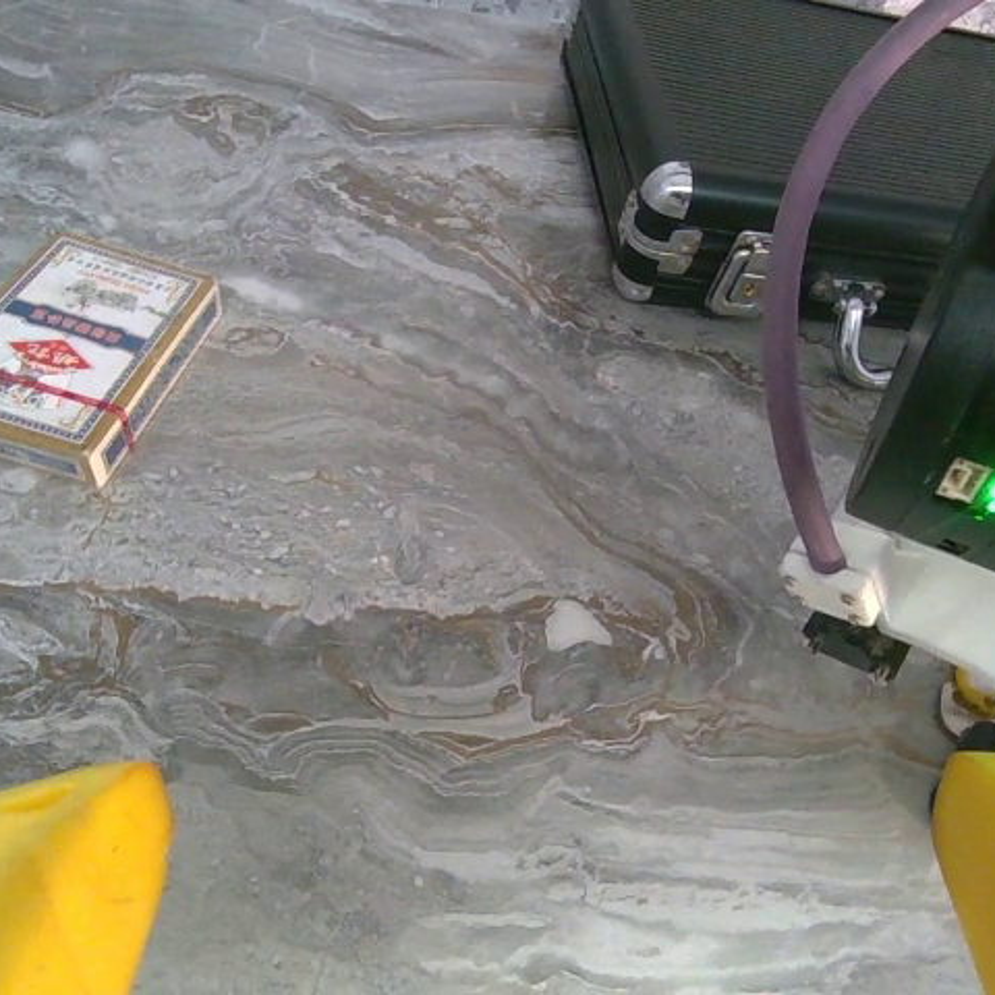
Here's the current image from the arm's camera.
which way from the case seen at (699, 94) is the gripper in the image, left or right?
left

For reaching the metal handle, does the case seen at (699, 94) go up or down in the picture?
down

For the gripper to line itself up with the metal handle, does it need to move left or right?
right

